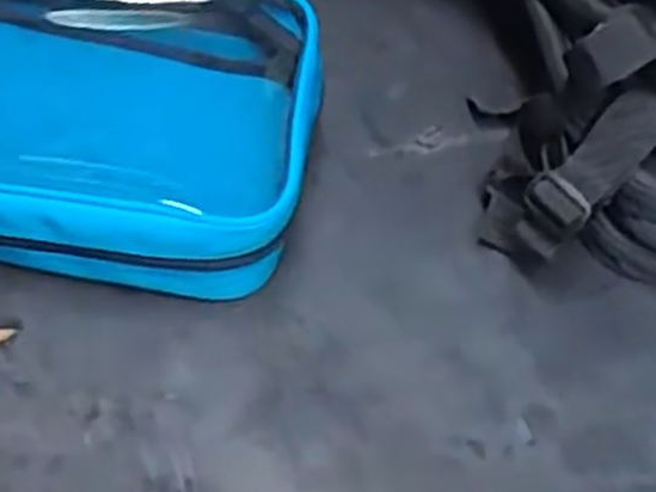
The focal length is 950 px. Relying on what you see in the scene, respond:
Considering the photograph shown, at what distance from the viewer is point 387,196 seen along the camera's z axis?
0.561m

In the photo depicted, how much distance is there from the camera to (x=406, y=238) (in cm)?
54.0

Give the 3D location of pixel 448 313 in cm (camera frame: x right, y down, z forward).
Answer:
(6.4, 3.6, 51.4)

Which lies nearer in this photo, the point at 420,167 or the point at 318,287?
the point at 318,287

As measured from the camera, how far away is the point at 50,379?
0.478 m

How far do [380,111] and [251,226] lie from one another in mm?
178

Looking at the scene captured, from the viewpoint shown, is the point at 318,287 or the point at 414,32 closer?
the point at 318,287

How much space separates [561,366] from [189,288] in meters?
0.196

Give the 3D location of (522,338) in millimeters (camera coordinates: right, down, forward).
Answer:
(102, 49, 508)

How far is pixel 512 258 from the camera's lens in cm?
53.2

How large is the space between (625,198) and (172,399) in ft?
0.821

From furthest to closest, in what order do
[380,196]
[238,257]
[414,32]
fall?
1. [414,32]
2. [380,196]
3. [238,257]

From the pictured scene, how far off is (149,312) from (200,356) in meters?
0.038

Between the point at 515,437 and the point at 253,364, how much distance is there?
13.6 centimetres

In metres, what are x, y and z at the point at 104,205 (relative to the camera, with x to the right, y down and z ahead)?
(-0.107, -0.019, 0.450)

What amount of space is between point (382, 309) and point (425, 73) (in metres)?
0.184

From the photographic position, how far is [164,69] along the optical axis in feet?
1.860

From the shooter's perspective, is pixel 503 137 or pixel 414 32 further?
pixel 414 32

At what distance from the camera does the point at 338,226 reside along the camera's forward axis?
0.543 metres

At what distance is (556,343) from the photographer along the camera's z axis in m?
0.507

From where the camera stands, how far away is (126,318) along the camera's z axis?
1.640ft

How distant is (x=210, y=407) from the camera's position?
477 millimetres

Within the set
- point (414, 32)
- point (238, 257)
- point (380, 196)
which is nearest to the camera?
point (238, 257)
